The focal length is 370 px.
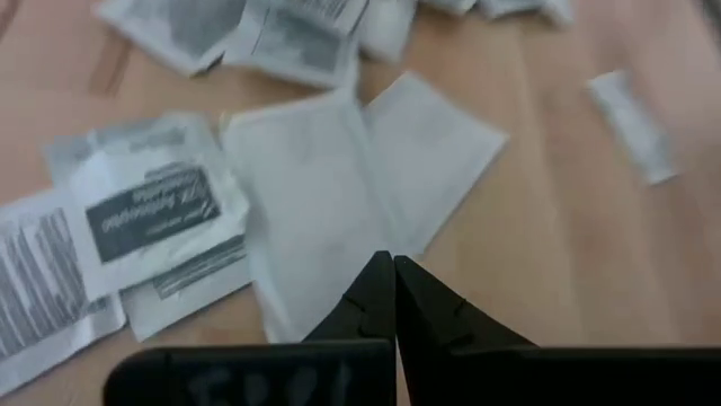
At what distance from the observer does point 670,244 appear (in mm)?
155

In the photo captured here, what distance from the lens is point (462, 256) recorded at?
0.135 meters

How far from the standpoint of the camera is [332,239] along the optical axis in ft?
0.416

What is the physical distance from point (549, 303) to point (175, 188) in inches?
5.45

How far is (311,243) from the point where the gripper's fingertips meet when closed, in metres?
0.032

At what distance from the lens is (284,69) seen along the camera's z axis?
5.89 inches

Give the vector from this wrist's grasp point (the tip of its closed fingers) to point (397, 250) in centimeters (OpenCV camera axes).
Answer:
(0.2, -0.3, 2.1)

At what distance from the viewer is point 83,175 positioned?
4.49 inches

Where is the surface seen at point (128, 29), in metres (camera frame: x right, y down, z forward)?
(-0.094, -0.070, 0.144)

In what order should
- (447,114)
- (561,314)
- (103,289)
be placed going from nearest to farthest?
(103,289) → (561,314) → (447,114)

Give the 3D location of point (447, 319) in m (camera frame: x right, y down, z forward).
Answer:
(0.016, 0.021, 0.067)

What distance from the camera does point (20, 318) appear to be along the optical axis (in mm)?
100

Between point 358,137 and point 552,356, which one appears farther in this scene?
point 358,137

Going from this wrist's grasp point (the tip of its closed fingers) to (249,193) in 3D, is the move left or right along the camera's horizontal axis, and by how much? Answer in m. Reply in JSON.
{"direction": "left", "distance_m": 0.050}

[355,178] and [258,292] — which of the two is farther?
[355,178]

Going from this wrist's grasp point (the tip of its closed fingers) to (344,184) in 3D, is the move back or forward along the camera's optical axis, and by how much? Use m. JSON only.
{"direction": "forward", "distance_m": 0.027}

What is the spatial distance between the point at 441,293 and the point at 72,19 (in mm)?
172

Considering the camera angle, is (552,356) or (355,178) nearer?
(552,356)

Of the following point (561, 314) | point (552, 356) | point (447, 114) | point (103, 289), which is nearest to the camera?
point (552, 356)

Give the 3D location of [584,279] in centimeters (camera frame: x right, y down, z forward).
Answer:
(8.5, 2.8, 14.1)

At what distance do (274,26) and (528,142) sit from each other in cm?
12.3

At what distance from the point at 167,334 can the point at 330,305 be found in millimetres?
49

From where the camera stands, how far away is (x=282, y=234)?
0.406 ft

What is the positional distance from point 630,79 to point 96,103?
24.7cm

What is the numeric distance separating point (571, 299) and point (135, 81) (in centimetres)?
18.4

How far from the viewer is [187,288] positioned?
0.111 meters

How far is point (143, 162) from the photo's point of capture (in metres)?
0.122
